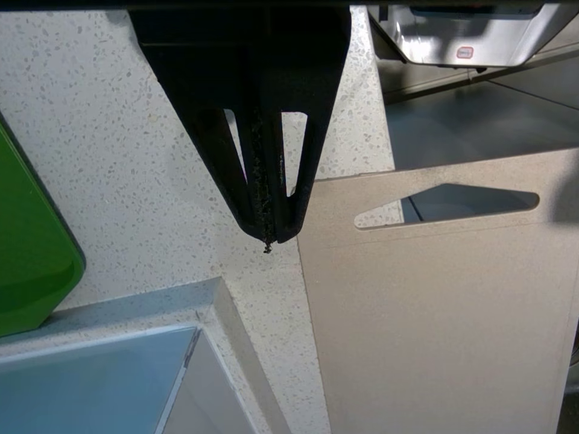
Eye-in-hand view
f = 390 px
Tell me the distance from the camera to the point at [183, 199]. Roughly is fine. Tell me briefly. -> 32cm or so.
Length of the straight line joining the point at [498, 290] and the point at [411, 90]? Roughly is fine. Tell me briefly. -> Just about 89cm.
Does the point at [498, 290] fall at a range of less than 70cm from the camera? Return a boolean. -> True
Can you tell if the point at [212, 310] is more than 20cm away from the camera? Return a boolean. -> True
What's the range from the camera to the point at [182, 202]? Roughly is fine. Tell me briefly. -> 33cm.
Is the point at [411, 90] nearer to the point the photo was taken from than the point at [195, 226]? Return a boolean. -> False
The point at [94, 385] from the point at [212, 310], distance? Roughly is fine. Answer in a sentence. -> It comes to 10cm.
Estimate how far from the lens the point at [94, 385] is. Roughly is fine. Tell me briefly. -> 30cm, roughly.
